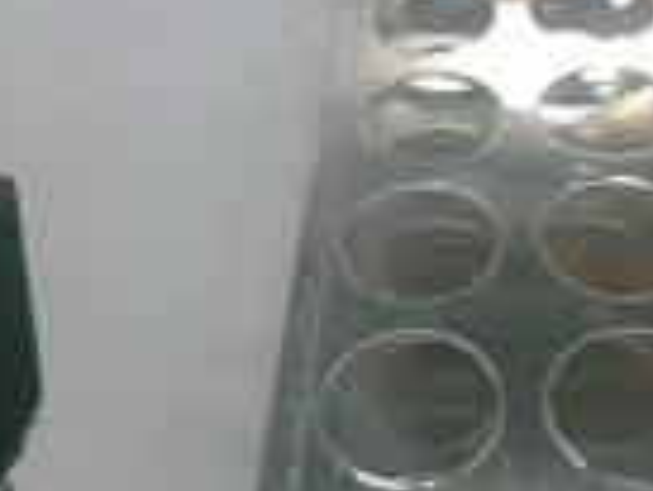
How far is the rack at <607, 116> from where the picture was taken, in inches? No need to be exact. Say it as you would aloud. -> five inches
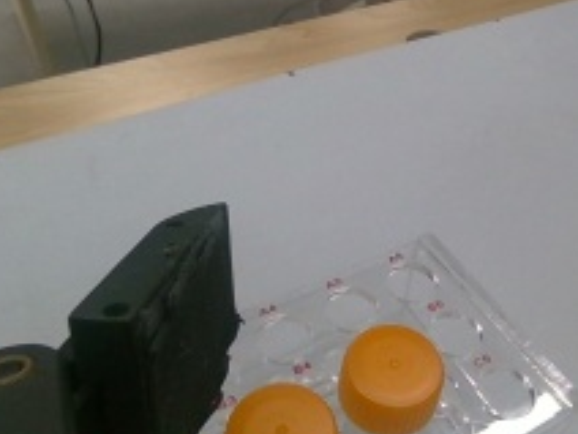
How far is the spot at pixel <486, 99> from where the picture was taken, in inches? No need to be exact. Say it as you would aloud. -> sixteen inches
